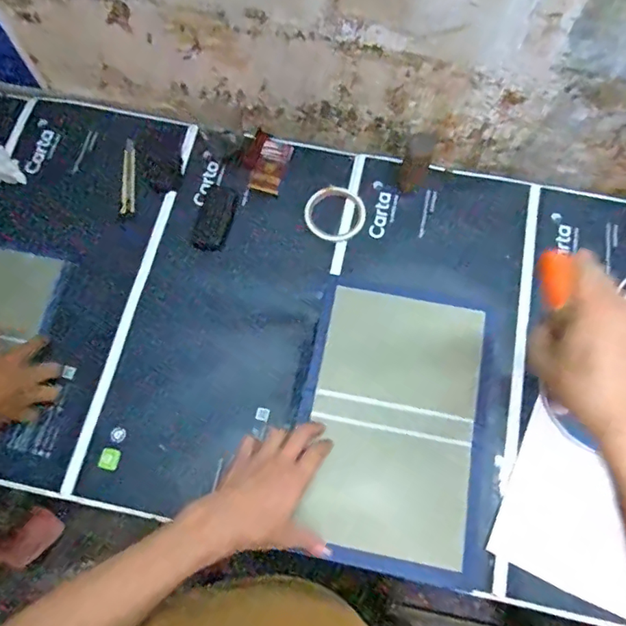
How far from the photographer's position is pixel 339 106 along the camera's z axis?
808 mm

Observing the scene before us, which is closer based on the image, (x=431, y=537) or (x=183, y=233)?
(x=431, y=537)

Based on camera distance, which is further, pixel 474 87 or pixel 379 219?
pixel 379 219

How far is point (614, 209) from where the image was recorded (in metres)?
0.826

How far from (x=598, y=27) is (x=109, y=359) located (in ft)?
2.489

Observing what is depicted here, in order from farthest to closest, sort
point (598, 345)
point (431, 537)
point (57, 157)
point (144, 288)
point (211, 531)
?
point (57, 157), point (144, 288), point (431, 537), point (211, 531), point (598, 345)

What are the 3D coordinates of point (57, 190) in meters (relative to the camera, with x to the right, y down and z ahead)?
(-0.437, -0.209, 0.868)

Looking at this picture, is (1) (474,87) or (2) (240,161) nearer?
(1) (474,87)

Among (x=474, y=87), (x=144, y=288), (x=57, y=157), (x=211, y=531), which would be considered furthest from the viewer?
(x=57, y=157)

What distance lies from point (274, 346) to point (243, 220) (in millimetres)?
216

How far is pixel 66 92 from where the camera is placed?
0.913 meters

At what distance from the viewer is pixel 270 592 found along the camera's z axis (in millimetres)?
464

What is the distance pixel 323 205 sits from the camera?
83.4cm

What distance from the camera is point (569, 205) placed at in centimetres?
83.5

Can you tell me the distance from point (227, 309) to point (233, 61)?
0.381 m

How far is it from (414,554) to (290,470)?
0.540 ft

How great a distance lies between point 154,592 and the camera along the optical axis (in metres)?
0.403

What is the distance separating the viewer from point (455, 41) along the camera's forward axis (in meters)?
0.650

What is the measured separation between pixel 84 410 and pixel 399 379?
0.473 m

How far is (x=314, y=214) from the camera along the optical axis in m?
0.832

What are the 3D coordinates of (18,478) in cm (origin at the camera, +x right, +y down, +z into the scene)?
(-40.3, 22.6, 69.2)

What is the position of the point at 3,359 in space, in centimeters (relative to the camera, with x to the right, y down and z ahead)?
(-41.8, 6.2, 68.3)

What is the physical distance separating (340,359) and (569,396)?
270mm
